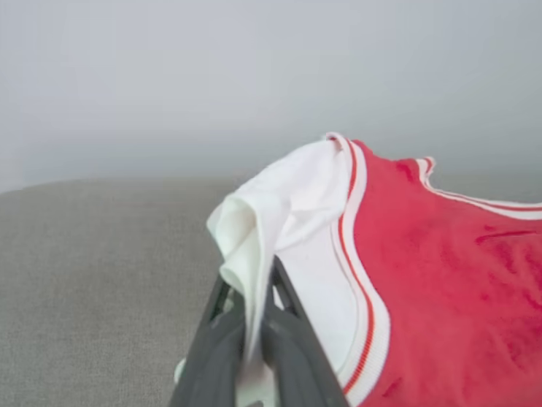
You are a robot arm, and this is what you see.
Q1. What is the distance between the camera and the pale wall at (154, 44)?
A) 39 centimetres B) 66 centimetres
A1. A

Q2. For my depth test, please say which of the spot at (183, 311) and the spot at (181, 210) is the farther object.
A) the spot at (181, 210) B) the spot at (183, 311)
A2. A

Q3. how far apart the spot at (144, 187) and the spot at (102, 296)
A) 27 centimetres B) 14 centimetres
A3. B

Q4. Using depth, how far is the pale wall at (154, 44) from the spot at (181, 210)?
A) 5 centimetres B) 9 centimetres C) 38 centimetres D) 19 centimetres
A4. D

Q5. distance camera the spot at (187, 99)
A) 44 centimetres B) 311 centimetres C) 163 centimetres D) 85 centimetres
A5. A

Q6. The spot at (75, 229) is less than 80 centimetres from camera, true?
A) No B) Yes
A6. B

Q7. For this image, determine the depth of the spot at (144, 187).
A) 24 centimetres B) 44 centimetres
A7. B

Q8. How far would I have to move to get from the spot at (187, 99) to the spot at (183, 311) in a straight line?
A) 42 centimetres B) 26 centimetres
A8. B

